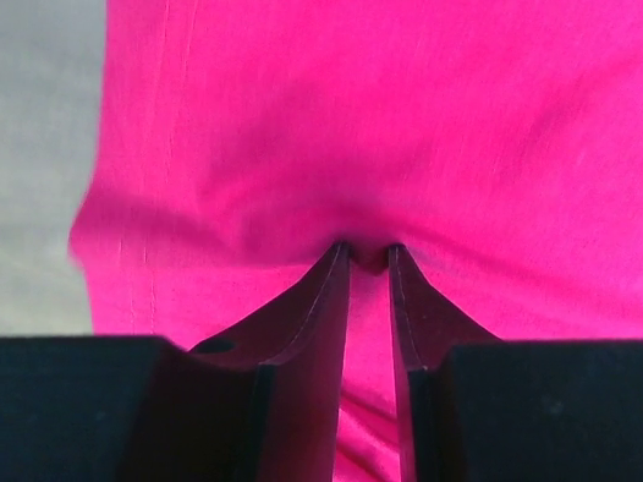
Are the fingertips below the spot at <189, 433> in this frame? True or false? false
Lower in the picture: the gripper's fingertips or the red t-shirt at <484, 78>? the gripper's fingertips
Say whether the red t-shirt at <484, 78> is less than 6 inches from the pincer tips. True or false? true
